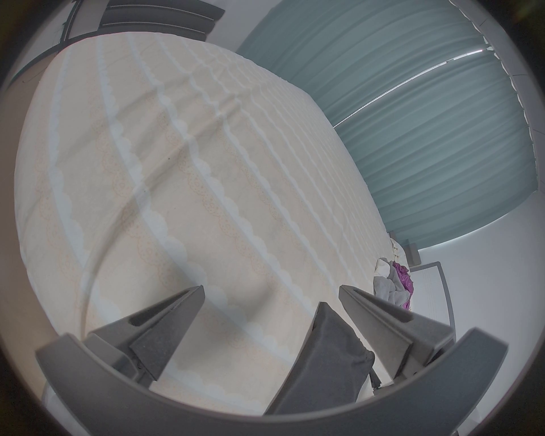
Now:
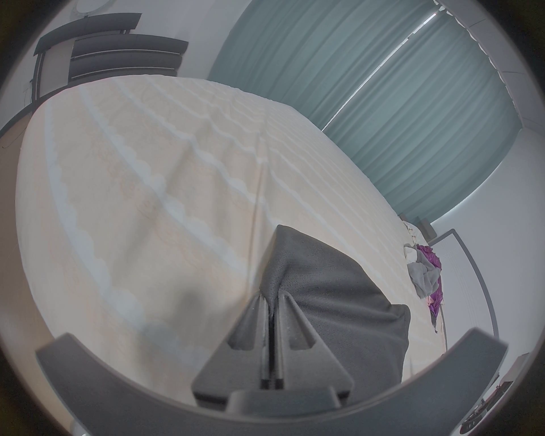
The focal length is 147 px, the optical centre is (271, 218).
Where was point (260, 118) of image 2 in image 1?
[252, 86]
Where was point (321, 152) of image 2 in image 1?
[313, 137]
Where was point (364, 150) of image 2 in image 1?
[371, 157]
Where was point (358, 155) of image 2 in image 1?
[364, 161]
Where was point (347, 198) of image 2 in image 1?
[320, 183]
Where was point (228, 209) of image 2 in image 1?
[156, 139]
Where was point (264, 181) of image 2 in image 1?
[210, 129]
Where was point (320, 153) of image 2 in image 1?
[311, 137]
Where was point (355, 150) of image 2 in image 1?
[362, 155]
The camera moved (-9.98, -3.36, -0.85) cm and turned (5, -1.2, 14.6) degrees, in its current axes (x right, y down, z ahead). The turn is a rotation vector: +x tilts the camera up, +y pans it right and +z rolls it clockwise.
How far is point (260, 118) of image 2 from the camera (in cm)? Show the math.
In image 1: (252, 86)
Lens distortion: too large to triangulate
Depth ≈ 35.8 cm
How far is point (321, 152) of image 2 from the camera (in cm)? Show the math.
In image 1: (313, 137)
Lens distortion: too large to triangulate
Depth ≈ 51.1 cm
